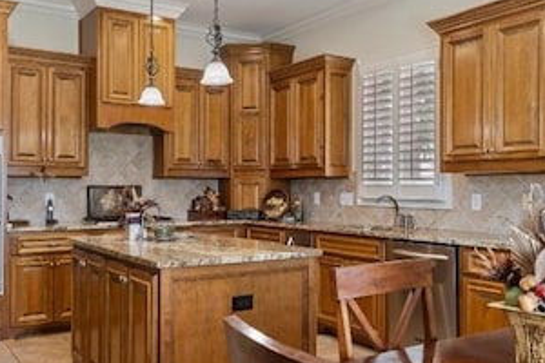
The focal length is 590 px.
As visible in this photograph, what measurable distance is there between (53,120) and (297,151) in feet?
7.38

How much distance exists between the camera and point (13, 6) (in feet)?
15.1

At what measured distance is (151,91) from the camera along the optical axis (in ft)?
12.8

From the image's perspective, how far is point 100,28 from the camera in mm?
5171

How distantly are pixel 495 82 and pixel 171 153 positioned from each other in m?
3.15

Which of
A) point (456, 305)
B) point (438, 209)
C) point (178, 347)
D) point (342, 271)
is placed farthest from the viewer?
point (438, 209)

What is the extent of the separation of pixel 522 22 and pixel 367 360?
277 centimetres

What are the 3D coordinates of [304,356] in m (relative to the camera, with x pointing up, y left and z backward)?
(-0.25, -0.04, -0.84)

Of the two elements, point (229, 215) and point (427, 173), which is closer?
point (427, 173)

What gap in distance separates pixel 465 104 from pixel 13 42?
12.9ft

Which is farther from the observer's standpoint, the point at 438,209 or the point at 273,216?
the point at 273,216

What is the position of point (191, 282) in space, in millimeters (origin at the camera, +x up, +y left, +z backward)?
(-467, 376, -2740)

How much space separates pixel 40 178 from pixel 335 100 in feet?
9.17

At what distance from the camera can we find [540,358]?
54.1 inches

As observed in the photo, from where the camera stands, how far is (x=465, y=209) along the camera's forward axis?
4506 mm

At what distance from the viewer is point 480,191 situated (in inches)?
173

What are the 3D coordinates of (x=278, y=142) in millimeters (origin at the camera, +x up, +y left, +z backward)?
(395, -61, -5961)

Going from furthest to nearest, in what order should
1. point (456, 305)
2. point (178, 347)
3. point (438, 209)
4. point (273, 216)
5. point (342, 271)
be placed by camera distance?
point (273, 216) → point (438, 209) → point (456, 305) → point (178, 347) → point (342, 271)

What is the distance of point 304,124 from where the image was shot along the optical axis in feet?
18.5

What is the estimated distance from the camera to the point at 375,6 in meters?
5.29

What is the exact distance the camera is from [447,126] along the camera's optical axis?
165 inches

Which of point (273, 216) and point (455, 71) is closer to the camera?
point (455, 71)

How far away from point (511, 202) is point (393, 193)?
43.7 inches
